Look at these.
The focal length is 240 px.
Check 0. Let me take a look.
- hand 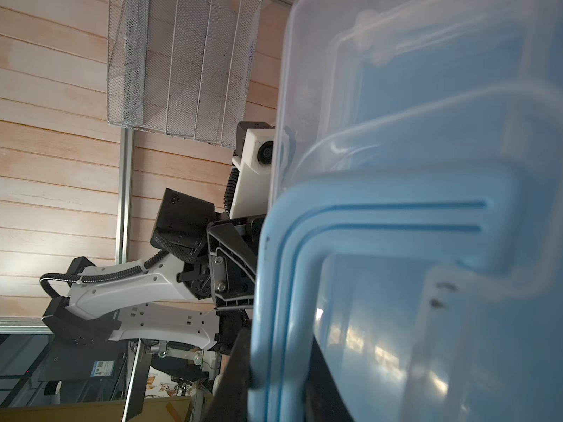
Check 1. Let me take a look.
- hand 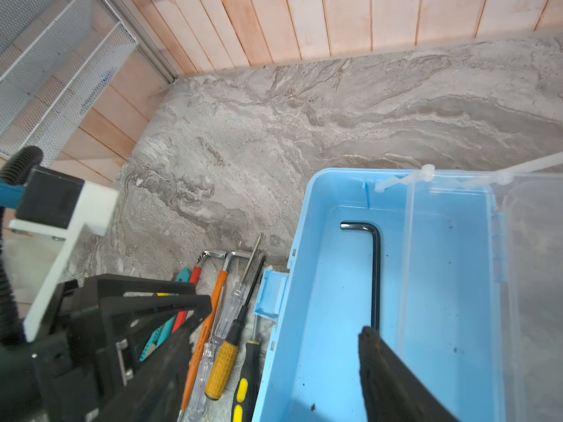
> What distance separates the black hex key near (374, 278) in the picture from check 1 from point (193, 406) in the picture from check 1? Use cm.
Estimated: 25.5 cm.
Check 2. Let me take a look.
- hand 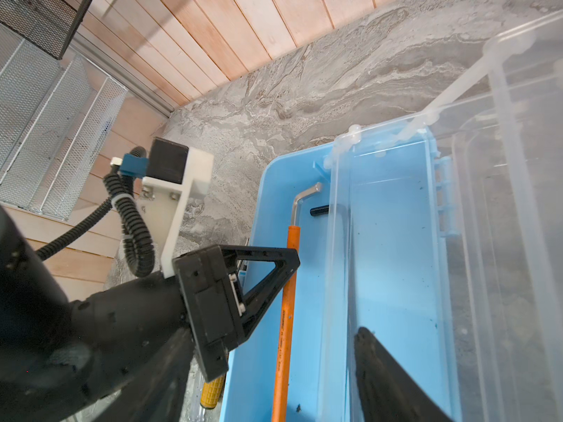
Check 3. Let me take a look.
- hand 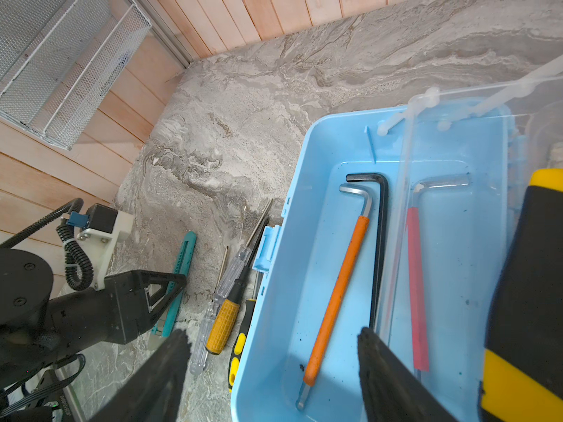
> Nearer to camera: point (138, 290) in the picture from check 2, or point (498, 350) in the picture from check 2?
Point (138, 290) in the picture from check 2, it seems.
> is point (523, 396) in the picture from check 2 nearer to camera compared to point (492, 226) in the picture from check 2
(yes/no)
Yes
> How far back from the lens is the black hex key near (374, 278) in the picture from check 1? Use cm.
26.1 cm.
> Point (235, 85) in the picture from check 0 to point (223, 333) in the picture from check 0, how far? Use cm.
It's about 54.3 cm.
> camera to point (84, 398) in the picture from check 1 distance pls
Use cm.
I'd say 12.3 cm.
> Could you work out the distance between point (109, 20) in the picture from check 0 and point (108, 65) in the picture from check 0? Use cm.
About 8.2 cm apart.
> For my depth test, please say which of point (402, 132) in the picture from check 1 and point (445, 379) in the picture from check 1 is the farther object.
Point (402, 132) in the picture from check 1, by depth.
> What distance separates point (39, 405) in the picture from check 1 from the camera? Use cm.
The depth is 12.7 cm.
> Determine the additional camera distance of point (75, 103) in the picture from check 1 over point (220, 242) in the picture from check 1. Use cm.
Roughly 6.6 cm farther from the camera.
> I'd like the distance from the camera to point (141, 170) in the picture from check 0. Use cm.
It's about 67.4 cm away.
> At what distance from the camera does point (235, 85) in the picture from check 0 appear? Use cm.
The camera is 58.5 cm from point (235, 85) in the picture from check 0.
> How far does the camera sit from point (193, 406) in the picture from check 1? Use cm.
It's roughly 27.9 cm from the lens.
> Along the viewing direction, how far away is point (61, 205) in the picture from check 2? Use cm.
Roughly 47.1 cm.
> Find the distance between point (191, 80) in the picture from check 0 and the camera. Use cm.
Looks like 61.5 cm.
